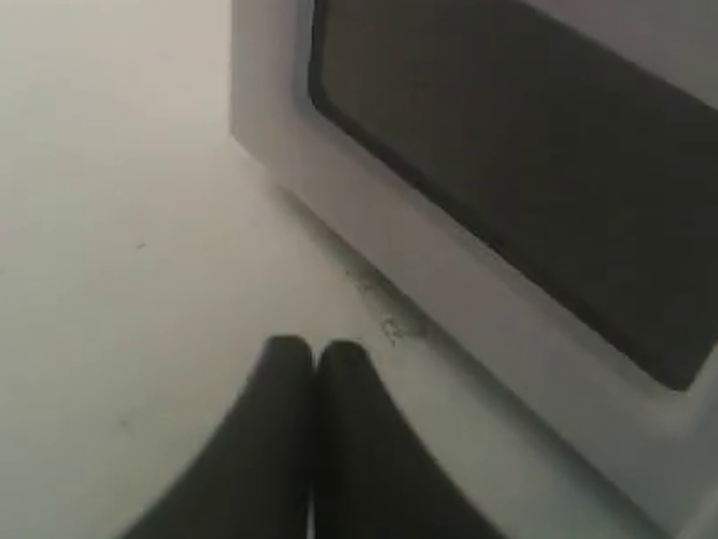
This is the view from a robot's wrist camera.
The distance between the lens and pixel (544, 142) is 0.33m.
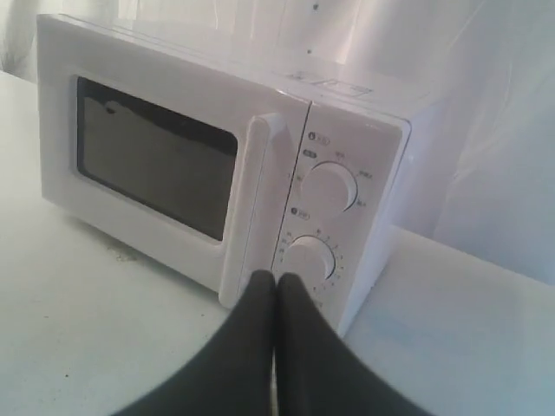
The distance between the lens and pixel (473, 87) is 0.66m.
